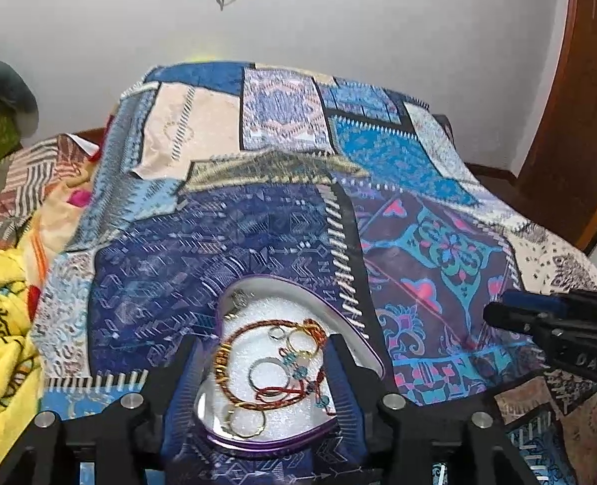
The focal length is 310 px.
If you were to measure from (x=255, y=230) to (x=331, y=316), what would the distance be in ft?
0.34

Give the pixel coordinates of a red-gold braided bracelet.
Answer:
[223,358]

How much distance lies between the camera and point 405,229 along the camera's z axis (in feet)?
0.88

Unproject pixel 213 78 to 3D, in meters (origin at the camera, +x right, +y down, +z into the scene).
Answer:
(-0.173, -0.358, 0.580)

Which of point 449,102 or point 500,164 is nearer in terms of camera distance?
point 449,102

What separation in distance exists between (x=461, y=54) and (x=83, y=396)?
191.7 cm

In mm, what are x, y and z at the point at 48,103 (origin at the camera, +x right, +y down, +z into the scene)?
(-1184, -724, 1016)

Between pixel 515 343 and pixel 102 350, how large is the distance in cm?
35.2

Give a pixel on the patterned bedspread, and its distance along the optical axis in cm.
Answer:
(163, 283), 20.0 cm

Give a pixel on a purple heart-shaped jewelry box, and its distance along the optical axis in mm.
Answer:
(243,443), 116 mm

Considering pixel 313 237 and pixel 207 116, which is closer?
pixel 313 237

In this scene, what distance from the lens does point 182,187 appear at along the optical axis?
32.9 centimetres

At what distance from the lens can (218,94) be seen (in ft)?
1.83

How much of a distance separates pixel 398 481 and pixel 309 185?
267 mm

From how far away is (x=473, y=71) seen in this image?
1.35 metres

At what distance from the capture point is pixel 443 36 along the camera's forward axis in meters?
1.20

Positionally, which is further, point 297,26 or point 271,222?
point 297,26

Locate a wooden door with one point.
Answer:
[594,113]

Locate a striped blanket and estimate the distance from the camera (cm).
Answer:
(23, 183), 59.7 cm

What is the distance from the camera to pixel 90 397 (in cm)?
16.5

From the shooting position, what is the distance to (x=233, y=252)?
228 millimetres

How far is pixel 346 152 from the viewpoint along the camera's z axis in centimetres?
55.0
